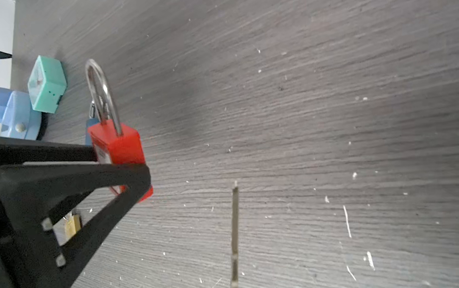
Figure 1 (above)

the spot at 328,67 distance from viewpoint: 0.179 meters
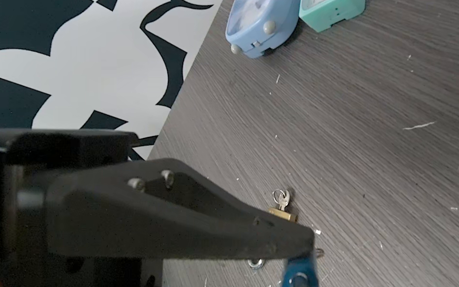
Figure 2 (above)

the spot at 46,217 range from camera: 0.105 meters
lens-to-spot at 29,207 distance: 0.107 meters
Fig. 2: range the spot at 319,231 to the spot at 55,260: 0.206 meters
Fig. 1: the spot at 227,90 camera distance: 0.231 meters
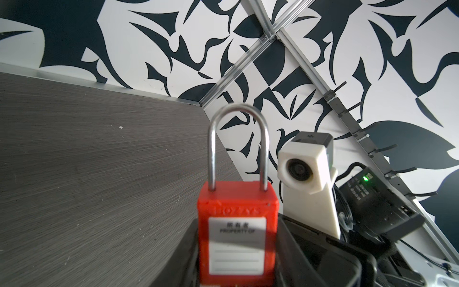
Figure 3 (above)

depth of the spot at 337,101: 0.562 meters
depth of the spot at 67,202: 0.248 meters
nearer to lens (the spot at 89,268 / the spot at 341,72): the spot at 89,268
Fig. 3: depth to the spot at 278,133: 0.677 meters
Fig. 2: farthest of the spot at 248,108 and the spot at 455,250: the spot at 248,108
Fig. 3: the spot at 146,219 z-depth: 0.319 meters
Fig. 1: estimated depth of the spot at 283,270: 0.187 meters
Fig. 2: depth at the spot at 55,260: 0.110 meters
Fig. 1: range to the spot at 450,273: 0.132 meters
